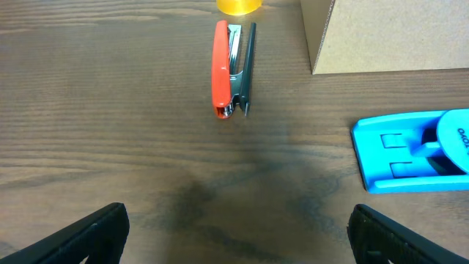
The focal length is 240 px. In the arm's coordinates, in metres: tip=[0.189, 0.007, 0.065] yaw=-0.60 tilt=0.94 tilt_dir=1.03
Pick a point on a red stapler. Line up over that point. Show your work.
Red stapler: pixel (230, 83)
Going straight down, the gripper lands at: (243, 233)
Gap right in the picture: about -0.009 m
Gap up in the picture: about 0.114 m
Picture right, in the arm's axes = (cos(yaw), sin(yaw)) = (cos(-0.60), sin(-0.60)) = (0.825, -0.565)
Picture up, in the arm's axes = (-sin(yaw), cos(yaw)) = (0.565, 0.825)
Move = gap right * picture right + gap up * picture up = -0.009 * (0.825, -0.565) + 0.114 * (0.565, 0.825) = (0.057, 0.099) m
Target = tip + move = (0.189, 0.007) + (0.057, 0.099) = (0.246, 0.106) m
Distance to move = sqrt(0.057^2 + 0.099^2) = 0.114 m
Lined up before the move (within 0.02 m)? 0.114 >= 0.02, so no
